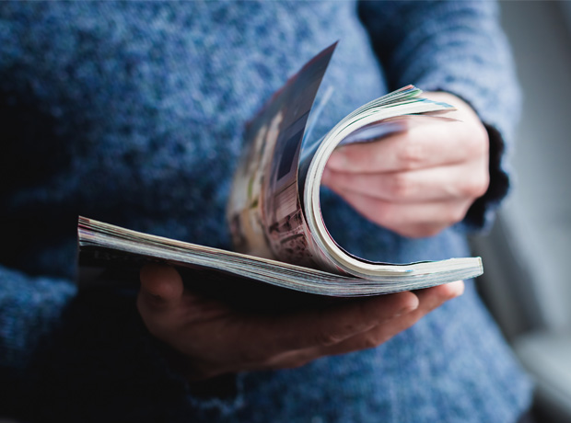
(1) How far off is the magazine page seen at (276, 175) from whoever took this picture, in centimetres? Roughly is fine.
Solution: 33 centimetres.
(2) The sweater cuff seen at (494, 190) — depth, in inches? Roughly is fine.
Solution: 17 inches.
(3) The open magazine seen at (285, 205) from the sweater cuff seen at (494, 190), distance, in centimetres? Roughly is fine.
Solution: 19 centimetres.
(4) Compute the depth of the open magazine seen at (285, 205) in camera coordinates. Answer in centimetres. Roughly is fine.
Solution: 31 centimetres.
